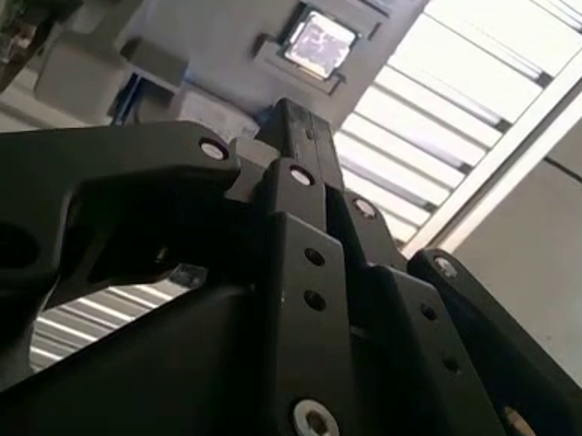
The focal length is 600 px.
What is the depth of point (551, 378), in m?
0.091
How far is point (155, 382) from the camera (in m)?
0.067
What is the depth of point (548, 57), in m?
0.372
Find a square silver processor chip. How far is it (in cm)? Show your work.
Position in the image: (318, 47)
Opposite edges: (293, 31), (345, 59)
Apparent size = sqrt((345 - 293)**2 + (59 - 31)**2) = 59 px
Actual size ~ 3.5 cm
Depth = focal length * actual size / apparent size = 600 * 3.5 / 59 = 35.6 cm
